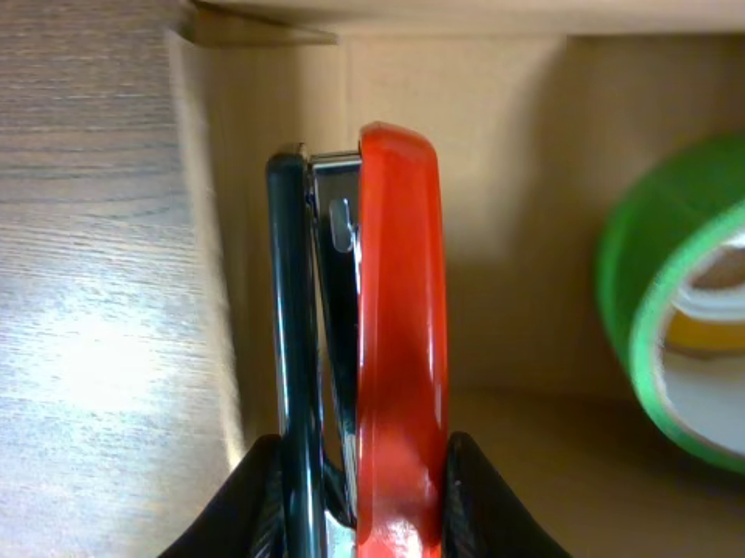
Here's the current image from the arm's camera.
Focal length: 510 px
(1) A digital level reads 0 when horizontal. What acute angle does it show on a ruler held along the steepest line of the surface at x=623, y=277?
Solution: 89 deg
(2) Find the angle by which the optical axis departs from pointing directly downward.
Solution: 26 deg
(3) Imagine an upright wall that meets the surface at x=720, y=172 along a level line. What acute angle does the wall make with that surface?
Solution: 0 deg
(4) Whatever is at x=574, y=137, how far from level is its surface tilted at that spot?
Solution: 1 deg
